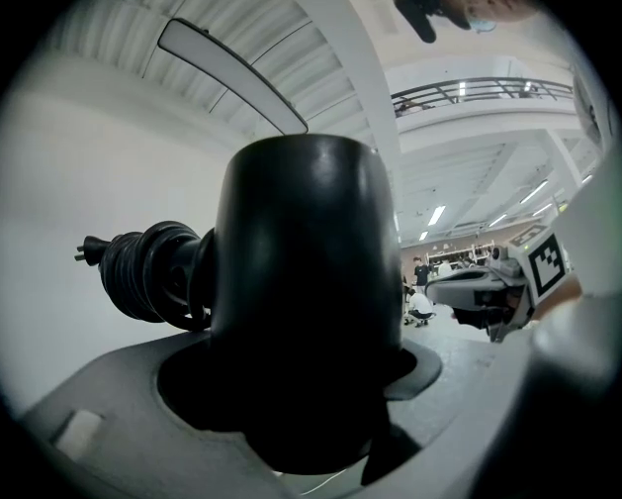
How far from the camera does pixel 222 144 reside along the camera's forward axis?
1.031 metres

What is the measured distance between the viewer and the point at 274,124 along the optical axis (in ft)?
2.942

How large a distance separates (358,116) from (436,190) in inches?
99.72

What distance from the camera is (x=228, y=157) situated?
3.537ft

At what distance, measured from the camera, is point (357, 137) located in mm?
1434

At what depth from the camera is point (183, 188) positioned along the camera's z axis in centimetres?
74.7

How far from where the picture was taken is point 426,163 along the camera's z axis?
5.885ft

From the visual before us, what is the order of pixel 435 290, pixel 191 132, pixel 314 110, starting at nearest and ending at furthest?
1. pixel 435 290
2. pixel 191 132
3. pixel 314 110

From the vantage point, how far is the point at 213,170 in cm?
94.4

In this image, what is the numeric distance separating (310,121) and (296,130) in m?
0.446

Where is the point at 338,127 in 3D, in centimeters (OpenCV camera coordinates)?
(29.5, -128.9, 130.4)

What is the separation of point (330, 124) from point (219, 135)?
3.560 ft

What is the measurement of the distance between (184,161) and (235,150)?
53.8 centimetres

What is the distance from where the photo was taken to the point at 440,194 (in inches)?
103.30

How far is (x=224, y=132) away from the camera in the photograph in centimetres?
105.6

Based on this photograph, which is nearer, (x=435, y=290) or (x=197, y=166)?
(x=435, y=290)

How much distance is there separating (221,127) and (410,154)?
208.8 cm

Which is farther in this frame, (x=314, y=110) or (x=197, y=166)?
(x=314, y=110)

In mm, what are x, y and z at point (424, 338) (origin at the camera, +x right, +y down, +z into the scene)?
(2280, 1776, 2316)

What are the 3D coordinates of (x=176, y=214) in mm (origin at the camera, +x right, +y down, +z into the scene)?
(-806, -211, 703)

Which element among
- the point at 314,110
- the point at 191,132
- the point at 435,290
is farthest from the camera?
the point at 314,110

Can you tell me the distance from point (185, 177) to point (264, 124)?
95.2 cm
